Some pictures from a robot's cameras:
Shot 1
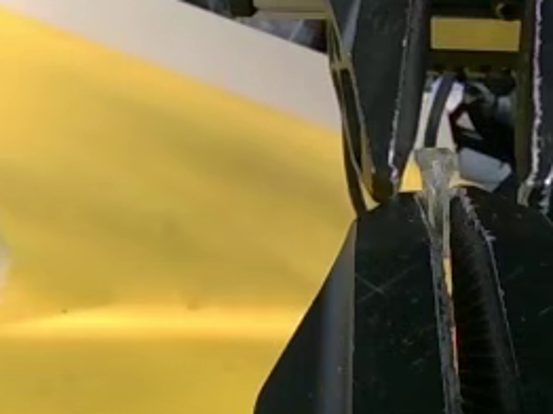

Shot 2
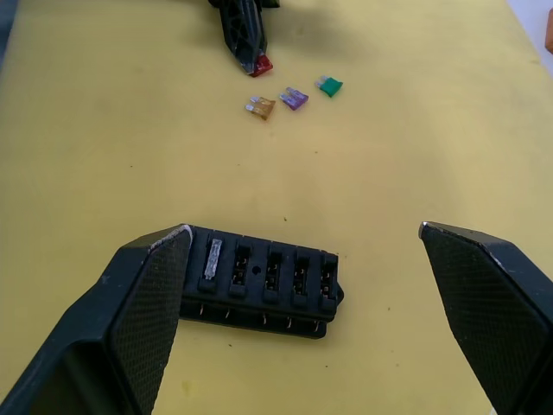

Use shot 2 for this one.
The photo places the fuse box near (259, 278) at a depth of 17.6 centimeters.
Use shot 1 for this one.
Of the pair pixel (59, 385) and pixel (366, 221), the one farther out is pixel (59, 385).
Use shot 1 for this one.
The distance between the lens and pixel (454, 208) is 8.9 centimeters.
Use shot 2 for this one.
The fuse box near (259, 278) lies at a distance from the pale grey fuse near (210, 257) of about 2.8 centimeters.
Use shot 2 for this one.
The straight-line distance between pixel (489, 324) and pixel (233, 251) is 12.8 centimeters.
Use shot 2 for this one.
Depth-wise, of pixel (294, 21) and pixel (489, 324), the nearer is pixel (489, 324).
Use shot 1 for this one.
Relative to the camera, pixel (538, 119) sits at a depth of 11.0 centimeters.
